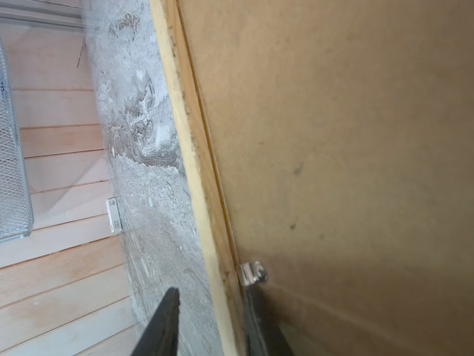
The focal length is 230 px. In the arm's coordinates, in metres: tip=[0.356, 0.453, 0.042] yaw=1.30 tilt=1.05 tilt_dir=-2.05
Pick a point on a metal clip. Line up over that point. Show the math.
Metal clip: at (251, 271)
Spot straight below the gripper: (229, 289)
Error right in the picture ~ 0.005 m
Error up in the picture ~ 0.009 m
Picture right, in the arm's axes = (cos(yaw), sin(yaw)) = (cos(1.30), sin(1.30)) = (0.267, 0.964)
Picture up, in the arm's axes = (-sin(yaw), cos(yaw)) = (-0.964, 0.267)
Move = error right * picture right + error up * picture up = 0.005 * (0.267, 0.964) + 0.009 * (-0.964, 0.267) = (-0.007, 0.007) m
New position = tip + move = (0.356, 0.453) + (-0.007, 0.007) = (0.349, 0.460) m
Length of the move = sqrt((-0.007)**2 + 0.007**2) = 0.010 m
Already lined up (within 0.02 m)? 0.010 < 0.02, so yes
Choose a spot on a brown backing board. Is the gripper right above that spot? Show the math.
Brown backing board: at (369, 85)
Spot straight below the gripper: (229, 289)
Error right in the picture ~ 0.038 m
Error up in the picture ~ 0.077 m
Picture right, in the arm's axes = (cos(yaw), sin(yaw)) = (cos(1.30), sin(1.30)) = (0.267, 0.964)
Picture up, in the arm's axes = (-sin(yaw), cos(yaw)) = (-0.964, 0.267)
Move = error right * picture right + error up * picture up = 0.038 * (0.267, 0.964) + 0.077 * (-0.964, 0.267) = (-0.064, 0.057) m
New position = tip + move = (0.356, 0.453) + (-0.064, 0.057) = (0.292, 0.510) m
Length of the move = sqrt((-0.064)**2 + 0.057**2) = 0.086 m
Lined up (within 0.02 m)? 0.086 >= 0.02, so no
